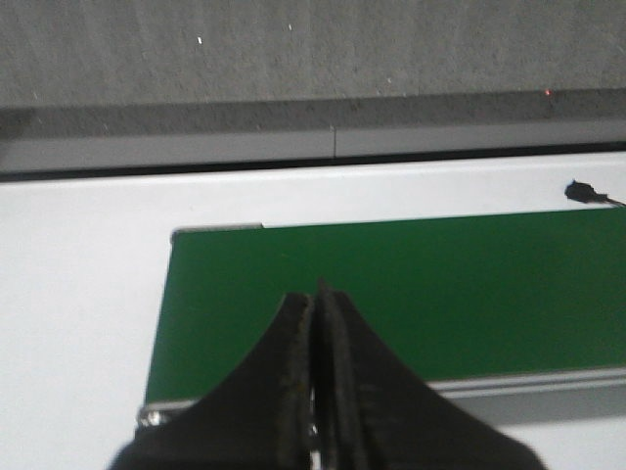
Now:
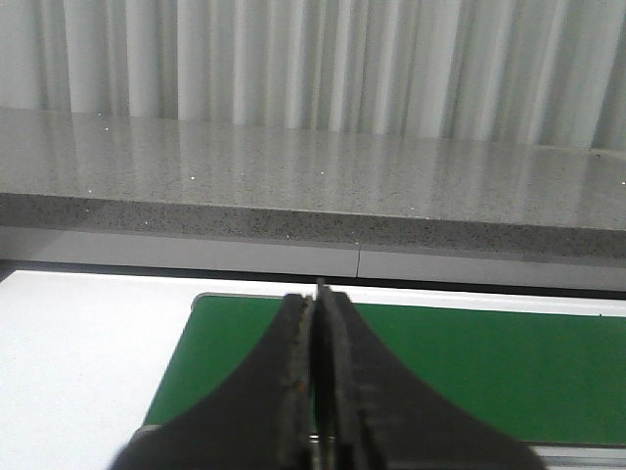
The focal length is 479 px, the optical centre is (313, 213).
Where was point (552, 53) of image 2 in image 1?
out of view
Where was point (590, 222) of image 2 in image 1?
[577, 79]
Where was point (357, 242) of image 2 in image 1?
[331, 125]
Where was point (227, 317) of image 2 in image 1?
[205, 256]
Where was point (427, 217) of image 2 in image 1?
[404, 93]
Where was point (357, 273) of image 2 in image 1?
[335, 153]
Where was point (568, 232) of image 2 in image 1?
[553, 93]
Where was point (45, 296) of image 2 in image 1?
[23, 214]
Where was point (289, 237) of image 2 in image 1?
[259, 127]
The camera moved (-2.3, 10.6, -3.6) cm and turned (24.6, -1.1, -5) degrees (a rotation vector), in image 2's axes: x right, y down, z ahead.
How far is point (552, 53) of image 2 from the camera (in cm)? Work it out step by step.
In image 1: out of view, so can't triangulate
Depth ≈ 99.8 cm
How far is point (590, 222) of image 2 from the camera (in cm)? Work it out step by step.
In image 1: (577, 79)
Lens distortion: small
Without the rotation = (577, 79) rotated by (-24.6, 1.1, 5) degrees = (587, 312)
Disparity in y = 312 - 222 = 90 px
Pixels from centre = 312 - 213 = 99 px
Depth = (focal length * move down - pixels from centre * move ahead) / disparity = (479 * 10.6 - 99 * (-3.6)) / 90 = (5077.4 - (-356.4)) / 90 = 5433.8 / 90 = 60.4 cm
